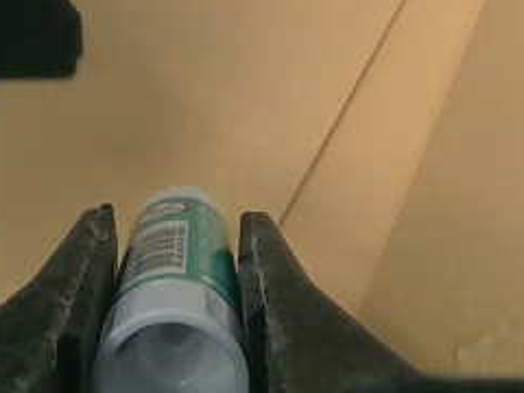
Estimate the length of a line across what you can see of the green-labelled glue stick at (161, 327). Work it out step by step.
Physical size ~ 1.7 cm
Edges: (103, 327), (241, 327)
Size in pixels = 241 - 103 = 138 px
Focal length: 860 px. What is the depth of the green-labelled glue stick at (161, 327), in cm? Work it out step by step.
Depth = focal length * physical size / size in pixels = 860 * 1.7 / 138 = 10.6 cm
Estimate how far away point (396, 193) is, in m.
0.21
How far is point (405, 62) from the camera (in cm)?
21.3
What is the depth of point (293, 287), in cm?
10.6
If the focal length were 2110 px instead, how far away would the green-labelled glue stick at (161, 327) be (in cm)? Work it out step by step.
Depth = focal length * physical size / size in pixels = 2110 * 1.7 / 138 = 26.0 cm
